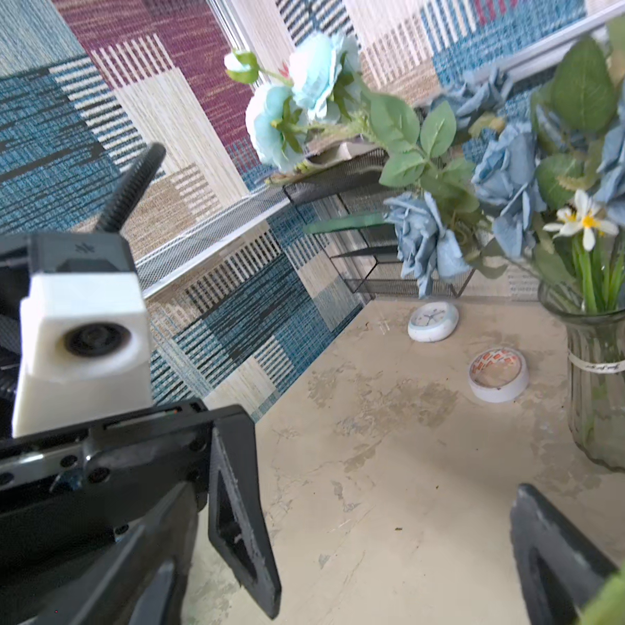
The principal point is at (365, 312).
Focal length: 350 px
From the gripper camera's point of view, where exactly is the white tape roll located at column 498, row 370? Please answer with x, y, z in cm using the axes x right, y down, z forward. (21.6, 9.2, 57.3)
How is the vase positioned relative to the camera? Give its x, y, z in cm, where the axes are x right, y down, z forward. (27.3, 11.8, 37.2)
